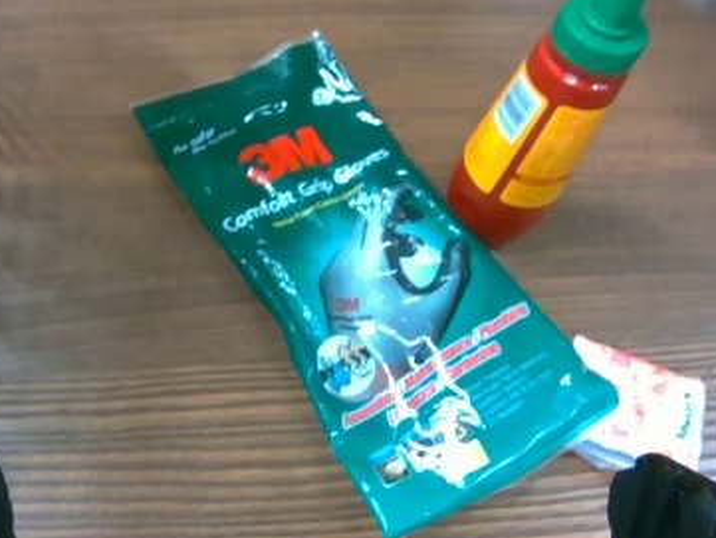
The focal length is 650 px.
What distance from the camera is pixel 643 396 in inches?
13.47

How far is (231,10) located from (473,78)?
18.4cm

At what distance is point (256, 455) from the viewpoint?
0.319 meters

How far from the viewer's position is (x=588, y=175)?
44.3 centimetres

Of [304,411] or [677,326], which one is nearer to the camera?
[304,411]

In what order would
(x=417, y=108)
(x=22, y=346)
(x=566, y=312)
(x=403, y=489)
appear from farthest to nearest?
(x=417, y=108) → (x=566, y=312) → (x=22, y=346) → (x=403, y=489)

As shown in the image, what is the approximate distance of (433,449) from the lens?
12.21 inches

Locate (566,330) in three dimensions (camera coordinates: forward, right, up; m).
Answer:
(0.383, 0.121, -0.036)

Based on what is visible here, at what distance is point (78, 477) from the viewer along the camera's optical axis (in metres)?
0.300

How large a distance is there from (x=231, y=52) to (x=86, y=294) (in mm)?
204

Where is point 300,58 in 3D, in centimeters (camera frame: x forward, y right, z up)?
(42.0, -3.8, 13.8)

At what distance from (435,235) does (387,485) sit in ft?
0.451

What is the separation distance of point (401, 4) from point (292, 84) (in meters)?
0.145

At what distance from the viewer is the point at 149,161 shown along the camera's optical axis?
390mm

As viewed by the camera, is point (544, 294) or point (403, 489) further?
point (544, 294)

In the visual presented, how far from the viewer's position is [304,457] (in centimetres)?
32.3

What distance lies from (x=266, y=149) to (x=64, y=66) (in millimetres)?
158

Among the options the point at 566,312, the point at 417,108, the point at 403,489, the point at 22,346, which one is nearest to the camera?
the point at 403,489

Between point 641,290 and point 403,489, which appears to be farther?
point 641,290

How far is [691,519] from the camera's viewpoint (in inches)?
3.28

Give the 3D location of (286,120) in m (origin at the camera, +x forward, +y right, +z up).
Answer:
(0.396, -0.045, 0.092)

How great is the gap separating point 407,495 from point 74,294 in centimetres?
20.3

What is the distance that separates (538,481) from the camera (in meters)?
0.338
